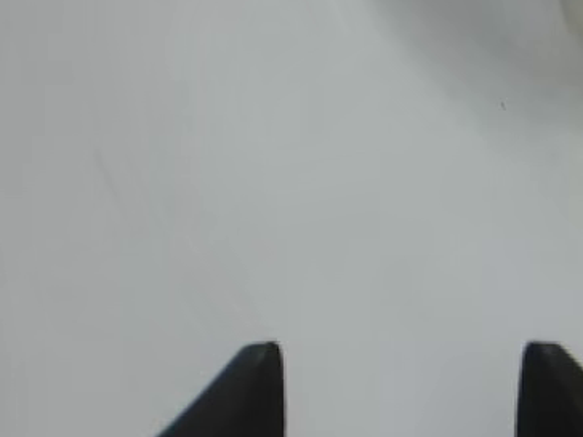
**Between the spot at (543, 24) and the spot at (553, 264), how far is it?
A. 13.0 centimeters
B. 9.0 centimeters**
A. 13.0 centimeters

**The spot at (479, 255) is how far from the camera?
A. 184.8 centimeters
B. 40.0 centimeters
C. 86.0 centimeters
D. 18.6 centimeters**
B. 40.0 centimeters

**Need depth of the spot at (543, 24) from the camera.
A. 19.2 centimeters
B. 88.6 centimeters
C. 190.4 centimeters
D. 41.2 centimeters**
D. 41.2 centimeters

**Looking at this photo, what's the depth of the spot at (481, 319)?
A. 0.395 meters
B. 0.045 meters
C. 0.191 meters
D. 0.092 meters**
A. 0.395 meters

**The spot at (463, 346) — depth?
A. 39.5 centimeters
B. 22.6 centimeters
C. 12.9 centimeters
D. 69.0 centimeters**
A. 39.5 centimeters

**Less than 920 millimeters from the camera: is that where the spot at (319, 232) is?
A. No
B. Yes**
B. Yes

